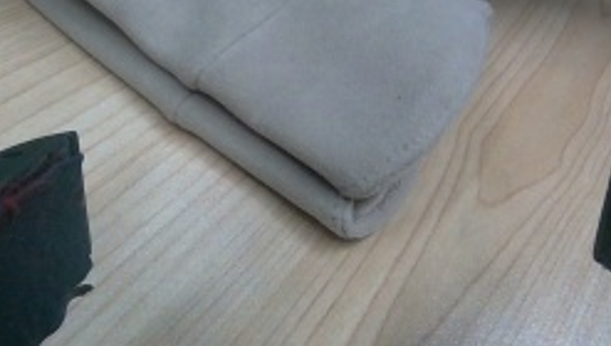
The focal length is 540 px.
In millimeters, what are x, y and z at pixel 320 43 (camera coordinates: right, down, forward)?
(4, -35, 141)

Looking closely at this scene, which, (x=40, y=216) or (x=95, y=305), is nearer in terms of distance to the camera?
(x=40, y=216)

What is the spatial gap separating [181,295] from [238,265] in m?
0.01

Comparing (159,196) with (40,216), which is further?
(159,196)

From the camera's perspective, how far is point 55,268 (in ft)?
0.24

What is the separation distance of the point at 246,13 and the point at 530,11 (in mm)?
130

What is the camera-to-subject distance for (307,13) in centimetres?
14.5

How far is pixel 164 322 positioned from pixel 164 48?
74mm

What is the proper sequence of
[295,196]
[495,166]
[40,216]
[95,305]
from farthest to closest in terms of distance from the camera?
[495,166] → [295,196] → [95,305] → [40,216]

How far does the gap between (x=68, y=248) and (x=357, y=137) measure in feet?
0.24

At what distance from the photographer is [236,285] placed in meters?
0.12

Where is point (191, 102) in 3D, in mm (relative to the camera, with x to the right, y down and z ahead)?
(-32, -20, 148)

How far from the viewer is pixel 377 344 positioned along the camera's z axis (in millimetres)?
121

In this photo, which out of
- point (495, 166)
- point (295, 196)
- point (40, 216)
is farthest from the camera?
point (495, 166)

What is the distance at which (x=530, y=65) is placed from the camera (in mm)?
194

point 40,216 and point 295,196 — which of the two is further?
point 295,196

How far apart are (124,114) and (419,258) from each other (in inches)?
3.49

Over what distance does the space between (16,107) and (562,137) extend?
16.4cm

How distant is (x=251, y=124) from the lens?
0.457ft

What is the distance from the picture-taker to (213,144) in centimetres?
14.6

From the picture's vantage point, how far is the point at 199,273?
0.408ft

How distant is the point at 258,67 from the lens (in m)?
0.14

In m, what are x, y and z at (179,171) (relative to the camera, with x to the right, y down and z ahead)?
(-0.033, 0.000, 0.141)
